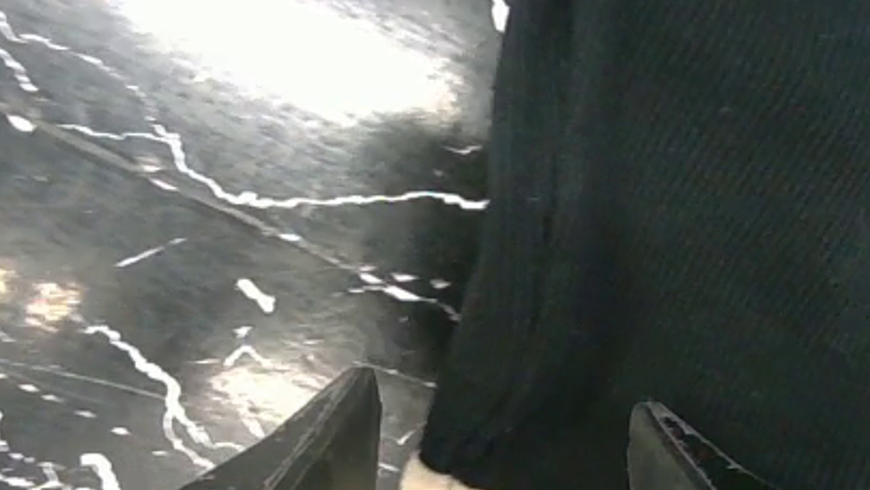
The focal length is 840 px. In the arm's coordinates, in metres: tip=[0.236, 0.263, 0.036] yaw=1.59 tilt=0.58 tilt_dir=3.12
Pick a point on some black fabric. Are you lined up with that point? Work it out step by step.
Black fabric: pixel (836, 117)
Spot straight below the gripper: (494, 400)
Gap right in the picture ≈ 0.060 m
Gap up in the picture ≈ 0.051 m
Picture right, in the arm's axes = (cos(yaw), sin(yaw)) = (cos(1.59), sin(1.59)) = (-0.019, 1.000)
Picture up, in the arm's axes = (-sin(yaw), cos(yaw)) = (-1.000, -0.019)
Move = gap right * picture right + gap up * picture up = 0.060 * (-0.019, 1.000) + 0.051 * (-1.000, -0.019) = (-0.052, 0.059) m
Goal = tip + move = (0.236, 0.263) + (-0.052, 0.059) = (0.184, 0.322) m
Distance to move = sqrt((-0.052)^2 + 0.059^2) = 0.079 m
Lined up (within 0.02 m)? 0.079 >= 0.02, so no
